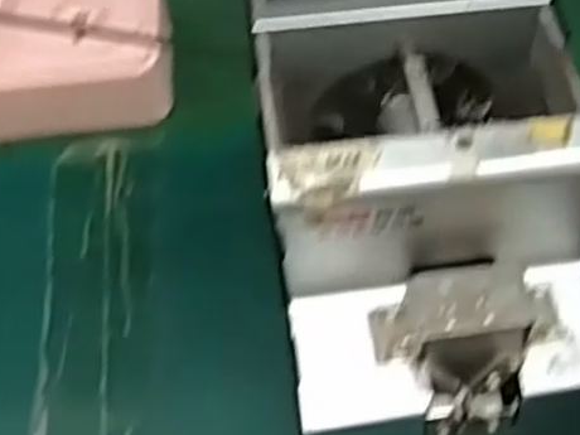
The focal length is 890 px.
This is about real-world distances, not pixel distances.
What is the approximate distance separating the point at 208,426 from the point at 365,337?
108 millimetres

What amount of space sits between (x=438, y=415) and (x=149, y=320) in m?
0.172

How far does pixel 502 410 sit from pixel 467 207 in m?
0.081

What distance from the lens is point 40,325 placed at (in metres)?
0.457

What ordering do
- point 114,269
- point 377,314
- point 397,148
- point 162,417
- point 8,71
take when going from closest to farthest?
point 397,148
point 377,314
point 162,417
point 114,269
point 8,71

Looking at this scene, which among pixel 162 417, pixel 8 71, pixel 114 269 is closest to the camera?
pixel 162 417

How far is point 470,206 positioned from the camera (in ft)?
1.050

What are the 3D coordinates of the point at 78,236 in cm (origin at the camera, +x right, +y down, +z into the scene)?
(-10.6, 0.9, 48.3)

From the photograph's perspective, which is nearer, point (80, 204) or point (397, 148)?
point (397, 148)

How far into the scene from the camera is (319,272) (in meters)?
0.357

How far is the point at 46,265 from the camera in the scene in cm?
47.5

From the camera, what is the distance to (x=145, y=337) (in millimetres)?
445

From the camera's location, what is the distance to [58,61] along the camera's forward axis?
0.522 m

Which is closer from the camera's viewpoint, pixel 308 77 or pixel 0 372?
pixel 308 77

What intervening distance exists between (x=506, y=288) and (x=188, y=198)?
215 millimetres

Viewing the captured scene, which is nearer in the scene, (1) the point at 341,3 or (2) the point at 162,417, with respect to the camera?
(1) the point at 341,3

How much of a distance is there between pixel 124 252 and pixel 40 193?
0.211ft

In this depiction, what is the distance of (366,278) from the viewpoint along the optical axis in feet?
1.168

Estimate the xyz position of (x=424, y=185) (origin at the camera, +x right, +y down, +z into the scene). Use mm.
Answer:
(47, -11, 308)

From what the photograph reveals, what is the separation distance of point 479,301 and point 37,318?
0.770 ft

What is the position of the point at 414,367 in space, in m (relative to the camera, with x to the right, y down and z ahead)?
(0.047, 0.057, 0.334)

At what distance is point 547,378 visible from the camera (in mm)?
327

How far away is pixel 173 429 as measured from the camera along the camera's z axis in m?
0.418
